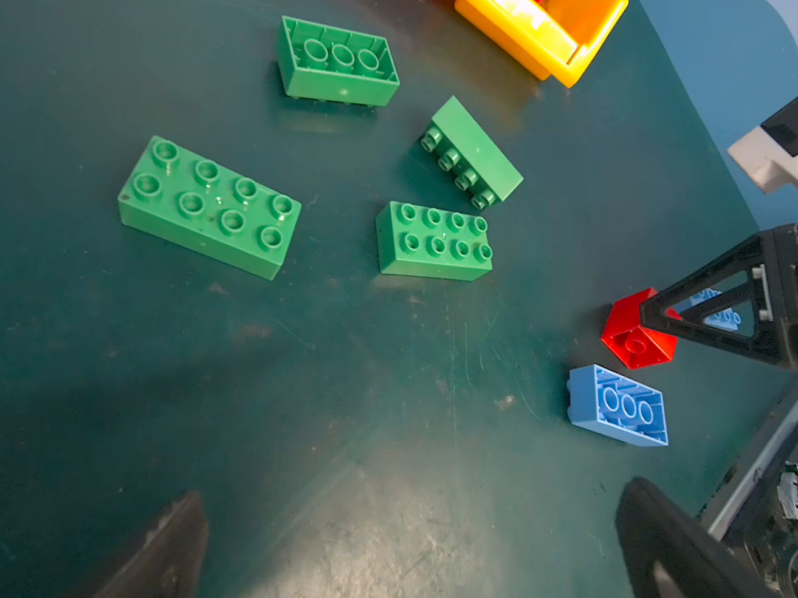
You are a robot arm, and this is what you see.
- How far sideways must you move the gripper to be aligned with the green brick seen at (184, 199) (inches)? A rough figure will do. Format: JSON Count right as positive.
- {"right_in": -3}
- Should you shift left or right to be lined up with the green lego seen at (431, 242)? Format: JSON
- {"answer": "right"}
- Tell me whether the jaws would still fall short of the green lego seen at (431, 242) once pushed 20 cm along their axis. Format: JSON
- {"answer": false}
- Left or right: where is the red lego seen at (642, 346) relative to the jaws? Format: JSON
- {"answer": "right"}
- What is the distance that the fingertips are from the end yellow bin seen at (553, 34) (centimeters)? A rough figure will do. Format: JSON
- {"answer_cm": 33}
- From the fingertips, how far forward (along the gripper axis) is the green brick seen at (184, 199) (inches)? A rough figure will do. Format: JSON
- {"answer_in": 4}
